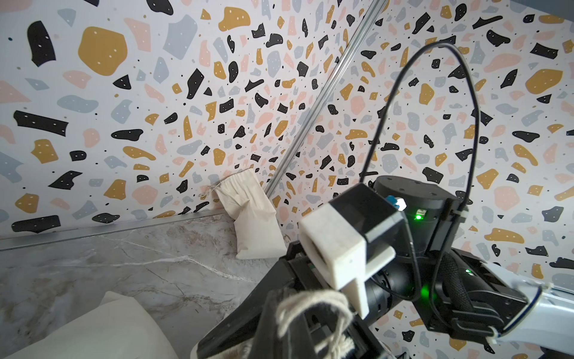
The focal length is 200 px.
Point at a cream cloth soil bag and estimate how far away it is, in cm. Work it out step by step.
Position in the image: (248, 205)
Endpoints: (236, 173), (263, 258)
Apparent span = sqrt((263 - 236)^2 + (258 - 173)^2) = 89 px
Actual span ≈ 27.4 cm
Distance = focal length * actual span / apparent span = 200 * 27.4 / 89 = 61.6 cm
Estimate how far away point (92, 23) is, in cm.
27.6
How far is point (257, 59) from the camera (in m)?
0.49
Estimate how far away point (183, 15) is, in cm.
34.3
